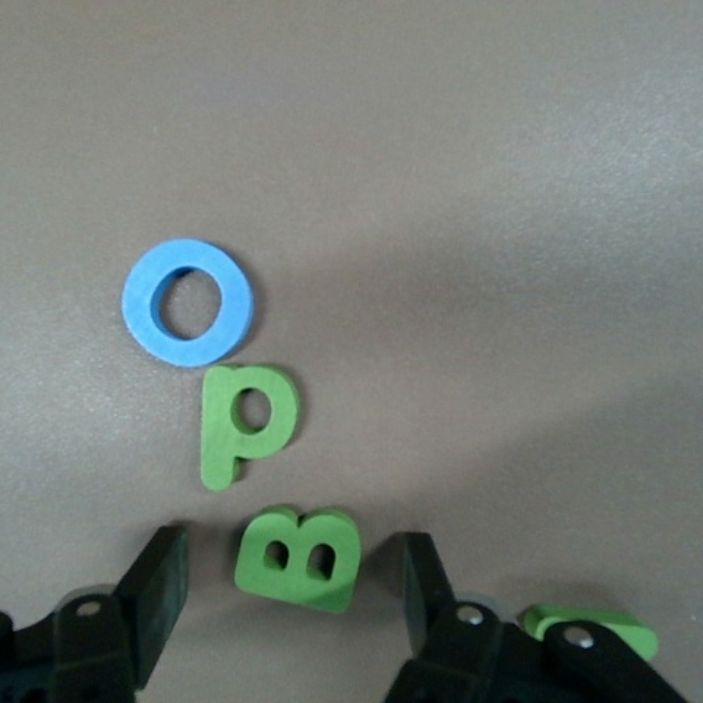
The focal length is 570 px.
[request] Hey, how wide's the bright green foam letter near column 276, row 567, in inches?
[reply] That'd be about 1.2 in.
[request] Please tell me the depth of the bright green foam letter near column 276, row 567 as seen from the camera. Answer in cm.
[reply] Roughly 15.1 cm from the viewpoint.
